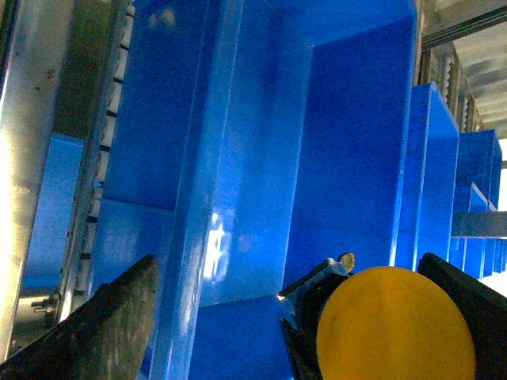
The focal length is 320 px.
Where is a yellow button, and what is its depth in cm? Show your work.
Location: (391, 326)
Endpoints: (319, 323), (465, 323)
Size in the image = 465 − 319 = 146 px
Real size ≈ 3.4 cm
Distance = focal length × real size / size in the image = 320 × 3.4 / 146 = 7.5 cm
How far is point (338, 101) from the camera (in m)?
0.466
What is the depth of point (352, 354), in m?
0.076
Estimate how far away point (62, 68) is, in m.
0.252
